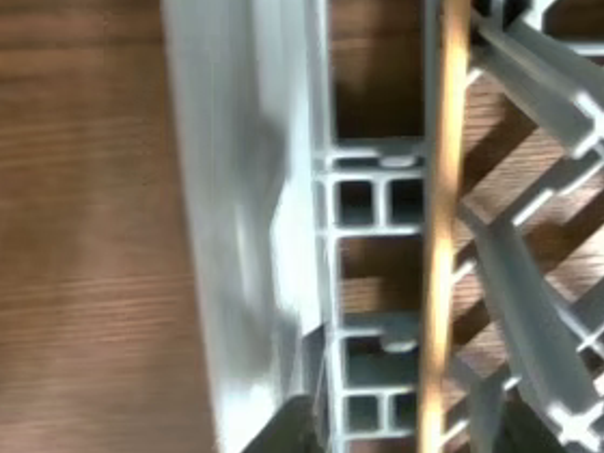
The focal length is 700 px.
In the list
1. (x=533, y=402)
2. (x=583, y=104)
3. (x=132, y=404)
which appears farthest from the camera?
(x=132, y=404)

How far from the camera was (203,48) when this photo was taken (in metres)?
0.089

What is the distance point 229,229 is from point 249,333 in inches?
0.68

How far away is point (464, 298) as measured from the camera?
21.4cm

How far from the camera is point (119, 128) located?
7.95 inches

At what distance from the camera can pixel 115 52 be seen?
0.636 ft

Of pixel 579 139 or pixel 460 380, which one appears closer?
pixel 579 139

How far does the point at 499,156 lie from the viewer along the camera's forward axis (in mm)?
194

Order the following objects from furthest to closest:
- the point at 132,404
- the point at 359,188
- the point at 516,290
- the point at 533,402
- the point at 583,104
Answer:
the point at 132,404 → the point at 359,188 → the point at 516,290 → the point at 533,402 → the point at 583,104

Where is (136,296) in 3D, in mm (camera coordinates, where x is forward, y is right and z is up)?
(223, -49, -21)

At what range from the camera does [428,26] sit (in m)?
0.169

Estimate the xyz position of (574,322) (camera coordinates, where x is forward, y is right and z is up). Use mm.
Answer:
(187, 75, -27)

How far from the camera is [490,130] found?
19.1cm

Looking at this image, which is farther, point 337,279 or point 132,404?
point 132,404

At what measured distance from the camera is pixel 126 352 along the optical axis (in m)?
0.232

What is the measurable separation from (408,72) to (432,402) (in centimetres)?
9.2

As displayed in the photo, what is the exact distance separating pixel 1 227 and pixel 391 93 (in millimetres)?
120

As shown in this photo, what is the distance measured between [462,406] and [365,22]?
11.8cm

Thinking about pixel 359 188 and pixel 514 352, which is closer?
pixel 514 352

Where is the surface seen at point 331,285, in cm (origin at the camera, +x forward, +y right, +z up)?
(19.8, 0.9, -1.6)

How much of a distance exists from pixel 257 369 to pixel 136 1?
11.8cm

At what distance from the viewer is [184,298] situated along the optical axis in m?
0.222
